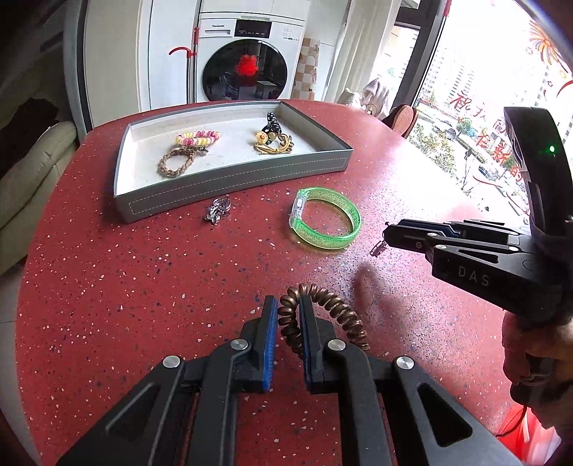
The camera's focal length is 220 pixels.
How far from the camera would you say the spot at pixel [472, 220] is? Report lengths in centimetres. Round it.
15 centimetres from the camera.
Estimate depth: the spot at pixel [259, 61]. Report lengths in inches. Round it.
About 36 inches.
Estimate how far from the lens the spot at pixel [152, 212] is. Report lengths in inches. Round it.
That's 7 inches.
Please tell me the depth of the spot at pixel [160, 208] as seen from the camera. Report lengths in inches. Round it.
It's 8 inches away.
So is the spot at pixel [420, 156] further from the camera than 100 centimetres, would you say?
no
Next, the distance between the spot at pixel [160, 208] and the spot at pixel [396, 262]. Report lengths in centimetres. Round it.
25 centimetres or so.
